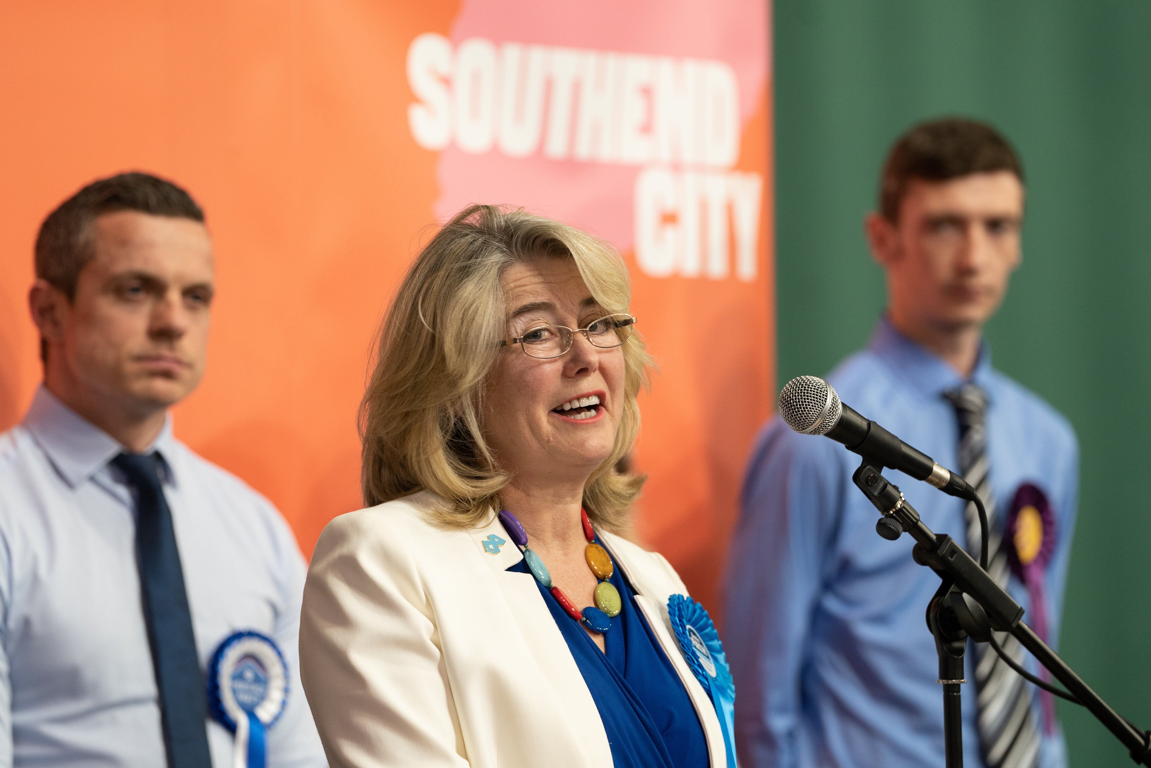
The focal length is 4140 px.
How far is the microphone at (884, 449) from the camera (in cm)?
331.3
